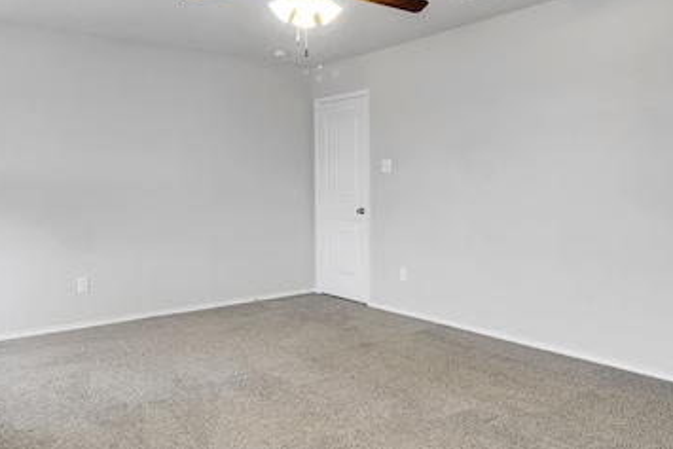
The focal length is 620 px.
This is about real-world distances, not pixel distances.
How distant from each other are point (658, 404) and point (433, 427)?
1.21 metres

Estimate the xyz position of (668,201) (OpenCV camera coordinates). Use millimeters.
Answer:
(1890, -131, 3444)

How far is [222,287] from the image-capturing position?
18.5 ft

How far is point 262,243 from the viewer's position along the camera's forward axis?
19.3 feet

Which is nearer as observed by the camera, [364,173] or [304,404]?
[304,404]

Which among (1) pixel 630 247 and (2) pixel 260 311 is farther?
(2) pixel 260 311

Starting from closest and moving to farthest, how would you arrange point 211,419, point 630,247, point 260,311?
point 211,419 < point 630,247 < point 260,311

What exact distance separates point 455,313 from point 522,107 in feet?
5.43

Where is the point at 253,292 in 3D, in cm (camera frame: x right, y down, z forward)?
(-78, 64, 585)

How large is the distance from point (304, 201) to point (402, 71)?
1714 mm

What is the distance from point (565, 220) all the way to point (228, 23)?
108 inches

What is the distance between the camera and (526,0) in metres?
3.94

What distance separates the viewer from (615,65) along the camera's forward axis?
3.64 meters

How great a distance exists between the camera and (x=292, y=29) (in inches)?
183

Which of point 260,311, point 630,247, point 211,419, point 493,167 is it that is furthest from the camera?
point 260,311

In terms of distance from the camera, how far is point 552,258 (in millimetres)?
4072

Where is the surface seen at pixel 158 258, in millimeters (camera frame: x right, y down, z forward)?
(-1500, 283, 5271)

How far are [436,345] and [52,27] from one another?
3.65m

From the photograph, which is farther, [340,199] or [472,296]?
[340,199]

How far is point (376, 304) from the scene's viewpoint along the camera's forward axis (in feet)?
18.1

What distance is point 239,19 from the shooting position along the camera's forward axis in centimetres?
436

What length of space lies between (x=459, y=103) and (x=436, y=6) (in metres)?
0.84

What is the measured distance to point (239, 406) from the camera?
320cm
